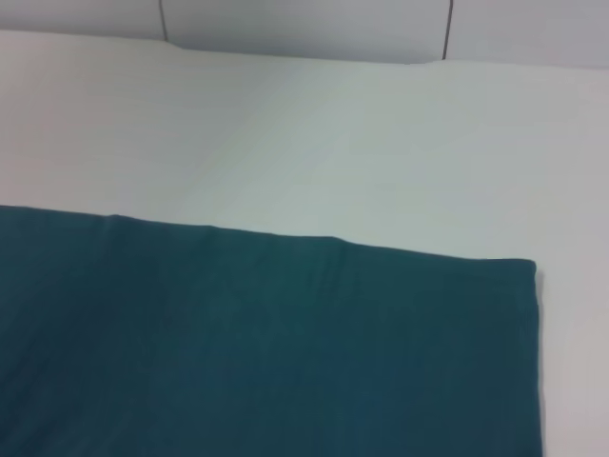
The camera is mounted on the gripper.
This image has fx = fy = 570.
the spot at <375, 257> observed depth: 18.5 inches
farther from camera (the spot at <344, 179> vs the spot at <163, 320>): The spot at <344, 179>
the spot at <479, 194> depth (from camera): 21.1 inches
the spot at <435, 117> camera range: 25.8 inches
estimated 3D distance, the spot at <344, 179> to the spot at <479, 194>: 5.0 inches
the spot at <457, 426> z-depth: 13.7 inches
